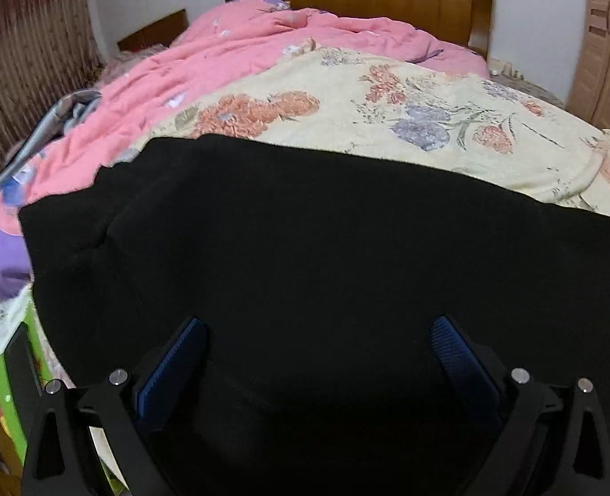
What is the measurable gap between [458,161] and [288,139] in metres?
0.148

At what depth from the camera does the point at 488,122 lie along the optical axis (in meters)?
0.228

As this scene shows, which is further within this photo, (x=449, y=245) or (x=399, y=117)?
(x=399, y=117)

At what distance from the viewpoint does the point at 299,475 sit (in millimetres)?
75

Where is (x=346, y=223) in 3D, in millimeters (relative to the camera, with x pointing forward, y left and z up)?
(130, -20, 12)

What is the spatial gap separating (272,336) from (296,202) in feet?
0.224

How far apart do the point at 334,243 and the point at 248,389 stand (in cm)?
7.3

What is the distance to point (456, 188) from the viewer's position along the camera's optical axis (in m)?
0.138

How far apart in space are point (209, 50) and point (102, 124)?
1.718 feet

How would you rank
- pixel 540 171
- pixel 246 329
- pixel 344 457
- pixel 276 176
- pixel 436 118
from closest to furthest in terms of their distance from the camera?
pixel 344 457, pixel 246 329, pixel 276 176, pixel 540 171, pixel 436 118

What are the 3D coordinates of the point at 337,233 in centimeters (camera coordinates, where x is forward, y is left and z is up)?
(12.8, -1.5, 0.7)

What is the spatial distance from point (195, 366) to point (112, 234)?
85 millimetres

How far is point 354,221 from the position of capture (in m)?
0.131

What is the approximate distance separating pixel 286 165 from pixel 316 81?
0.780ft

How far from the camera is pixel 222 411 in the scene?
0.086 m

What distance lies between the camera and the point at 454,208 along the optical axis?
13.1 cm

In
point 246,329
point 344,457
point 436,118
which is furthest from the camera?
point 436,118

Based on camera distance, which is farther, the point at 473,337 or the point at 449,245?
the point at 449,245

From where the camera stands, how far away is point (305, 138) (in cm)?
23.0

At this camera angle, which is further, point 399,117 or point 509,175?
point 399,117

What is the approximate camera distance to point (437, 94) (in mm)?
287

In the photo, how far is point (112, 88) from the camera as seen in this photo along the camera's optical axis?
2.061 ft

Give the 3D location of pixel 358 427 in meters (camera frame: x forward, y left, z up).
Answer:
(0.083, -0.018, -0.065)
